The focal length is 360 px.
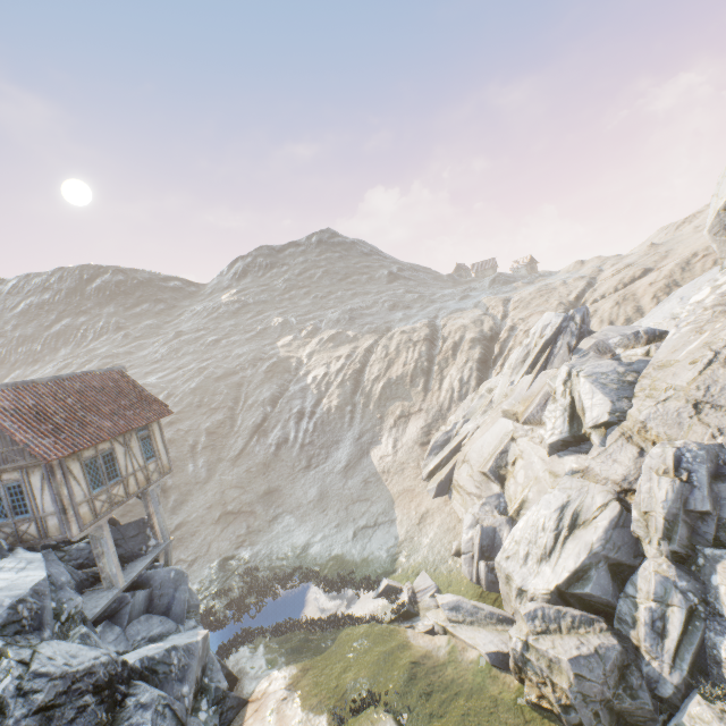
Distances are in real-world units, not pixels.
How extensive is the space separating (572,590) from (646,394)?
31.1 ft

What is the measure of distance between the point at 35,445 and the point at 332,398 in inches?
1258

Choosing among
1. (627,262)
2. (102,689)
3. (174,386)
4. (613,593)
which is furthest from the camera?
(174,386)

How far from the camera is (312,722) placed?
42.4 feet

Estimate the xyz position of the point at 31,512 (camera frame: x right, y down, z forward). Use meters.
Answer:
(-12.13, 5.45, 13.27)

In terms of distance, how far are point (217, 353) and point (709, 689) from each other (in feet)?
222

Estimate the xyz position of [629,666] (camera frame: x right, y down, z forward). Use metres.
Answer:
(8.38, 9.55, 11.43)

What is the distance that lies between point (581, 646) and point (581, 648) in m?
0.14

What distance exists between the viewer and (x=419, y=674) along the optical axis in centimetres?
1410

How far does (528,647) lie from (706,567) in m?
6.35

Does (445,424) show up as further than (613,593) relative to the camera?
Yes

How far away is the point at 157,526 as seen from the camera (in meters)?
18.3

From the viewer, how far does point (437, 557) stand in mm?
21625

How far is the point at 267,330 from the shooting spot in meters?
73.7

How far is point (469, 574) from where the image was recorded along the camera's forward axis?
19.4m

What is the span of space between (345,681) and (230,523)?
1900cm

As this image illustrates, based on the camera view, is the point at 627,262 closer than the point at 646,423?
No

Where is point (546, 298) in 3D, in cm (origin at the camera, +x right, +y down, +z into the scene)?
(2358, -825, 4672)

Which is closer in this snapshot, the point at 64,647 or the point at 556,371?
the point at 64,647

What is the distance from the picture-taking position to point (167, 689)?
37.3 feet

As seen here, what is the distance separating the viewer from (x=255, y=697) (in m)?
14.9

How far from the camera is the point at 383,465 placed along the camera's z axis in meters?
32.8

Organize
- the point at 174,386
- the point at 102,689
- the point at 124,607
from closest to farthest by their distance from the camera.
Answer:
the point at 102,689
the point at 124,607
the point at 174,386
